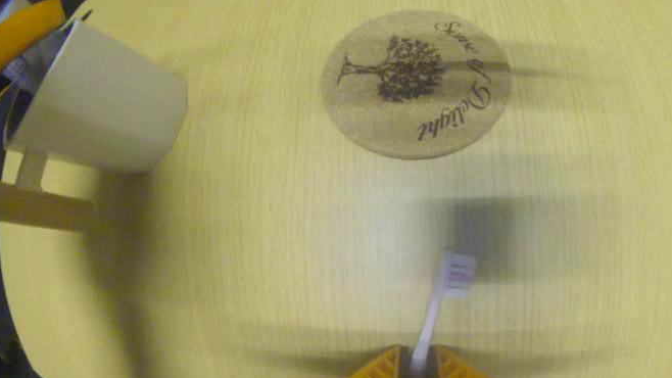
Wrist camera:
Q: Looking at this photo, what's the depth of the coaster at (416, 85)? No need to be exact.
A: Approximately 6 in.
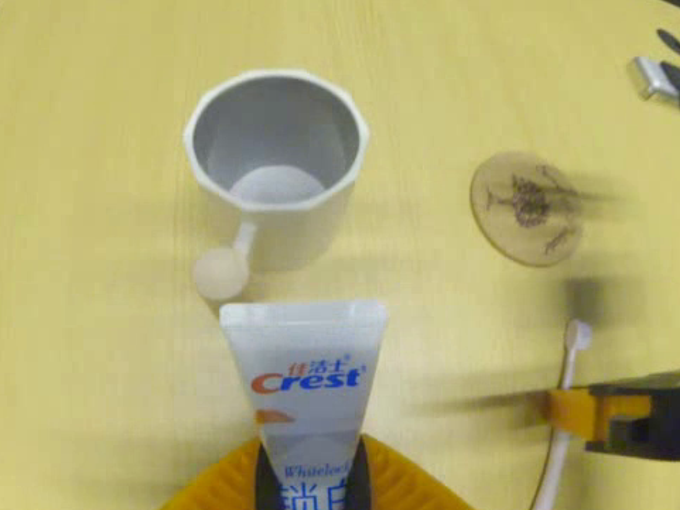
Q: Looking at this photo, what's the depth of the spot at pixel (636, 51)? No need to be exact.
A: Approximately 17 in.
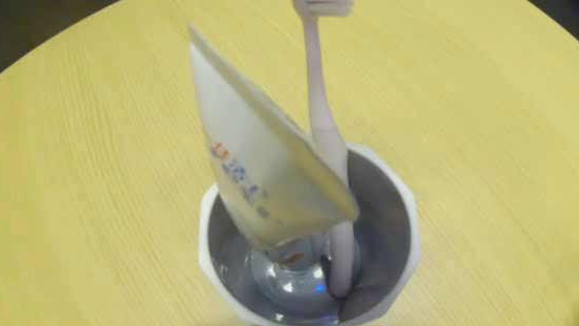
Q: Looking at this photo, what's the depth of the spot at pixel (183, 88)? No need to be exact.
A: Approximately 12 in.
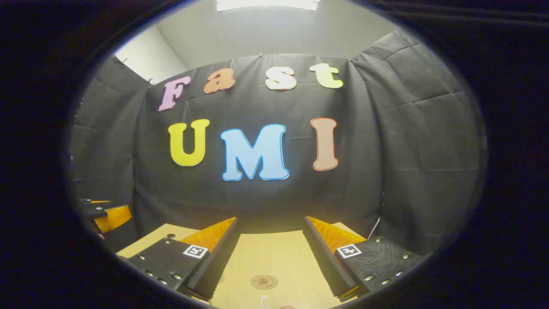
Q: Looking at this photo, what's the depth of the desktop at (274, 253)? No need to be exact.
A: Approximately 16 in.
